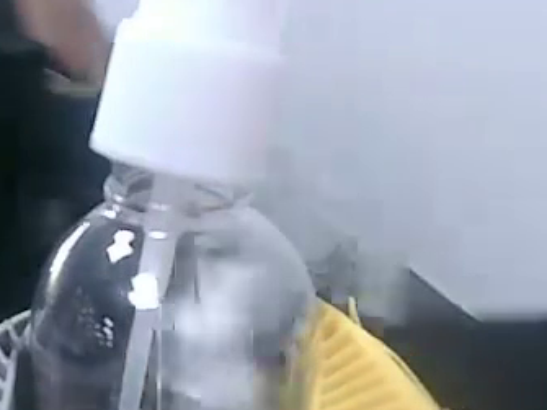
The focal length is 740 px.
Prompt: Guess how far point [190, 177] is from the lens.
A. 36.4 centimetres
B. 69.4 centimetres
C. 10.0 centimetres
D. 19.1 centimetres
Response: C

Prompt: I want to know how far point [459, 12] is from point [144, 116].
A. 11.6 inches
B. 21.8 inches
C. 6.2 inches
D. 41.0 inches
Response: D

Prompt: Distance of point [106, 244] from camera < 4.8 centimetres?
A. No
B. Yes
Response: A

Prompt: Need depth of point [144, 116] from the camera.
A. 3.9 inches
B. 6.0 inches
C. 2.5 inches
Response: A

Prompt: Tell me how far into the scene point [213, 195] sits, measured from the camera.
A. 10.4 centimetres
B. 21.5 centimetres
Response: A

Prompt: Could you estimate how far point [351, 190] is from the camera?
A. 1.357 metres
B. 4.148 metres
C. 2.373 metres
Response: A

